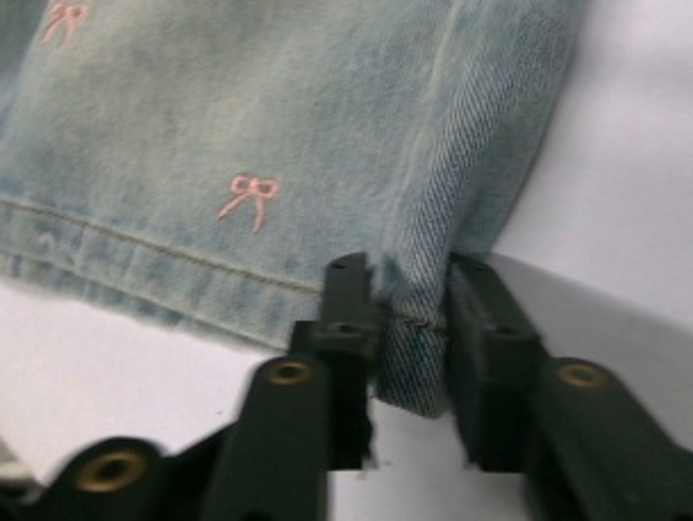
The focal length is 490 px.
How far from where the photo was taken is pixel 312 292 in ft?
0.372

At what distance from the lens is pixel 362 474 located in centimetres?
11.2

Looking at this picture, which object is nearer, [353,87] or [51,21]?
[353,87]

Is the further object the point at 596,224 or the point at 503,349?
the point at 596,224

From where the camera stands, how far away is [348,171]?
0.118 meters

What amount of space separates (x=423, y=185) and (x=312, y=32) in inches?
2.78

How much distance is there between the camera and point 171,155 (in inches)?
6.44

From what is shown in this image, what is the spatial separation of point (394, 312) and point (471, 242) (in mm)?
20

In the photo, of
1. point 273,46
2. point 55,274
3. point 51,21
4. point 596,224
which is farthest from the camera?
point 51,21

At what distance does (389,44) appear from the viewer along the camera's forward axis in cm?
11.8

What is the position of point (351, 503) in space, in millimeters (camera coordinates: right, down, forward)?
(1, 55, 112)

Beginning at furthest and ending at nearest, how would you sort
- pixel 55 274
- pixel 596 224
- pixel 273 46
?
1. pixel 55 274
2. pixel 273 46
3. pixel 596 224

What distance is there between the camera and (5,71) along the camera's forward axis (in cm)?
22.3

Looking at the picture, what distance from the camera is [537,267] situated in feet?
0.348

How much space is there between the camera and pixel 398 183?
0.343 ft

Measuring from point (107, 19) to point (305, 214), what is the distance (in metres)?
0.125

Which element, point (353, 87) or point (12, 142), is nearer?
point (353, 87)

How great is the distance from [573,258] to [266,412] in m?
0.074

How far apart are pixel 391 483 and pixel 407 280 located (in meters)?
0.049

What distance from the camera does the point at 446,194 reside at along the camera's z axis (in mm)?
92

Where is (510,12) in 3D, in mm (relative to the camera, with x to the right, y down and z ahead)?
(31, -48, 93)

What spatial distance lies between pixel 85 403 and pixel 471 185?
0.142 metres

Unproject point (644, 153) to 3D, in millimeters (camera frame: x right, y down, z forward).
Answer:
(63, -22, 102)
